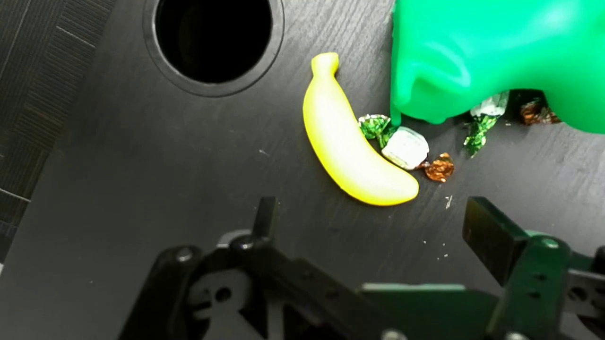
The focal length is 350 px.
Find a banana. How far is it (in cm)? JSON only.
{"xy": [366, 176], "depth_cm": 19.8}
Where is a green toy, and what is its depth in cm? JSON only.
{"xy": [479, 47], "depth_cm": 14.9}
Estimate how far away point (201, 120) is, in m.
0.220
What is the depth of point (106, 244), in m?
0.233
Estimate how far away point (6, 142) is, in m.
1.042
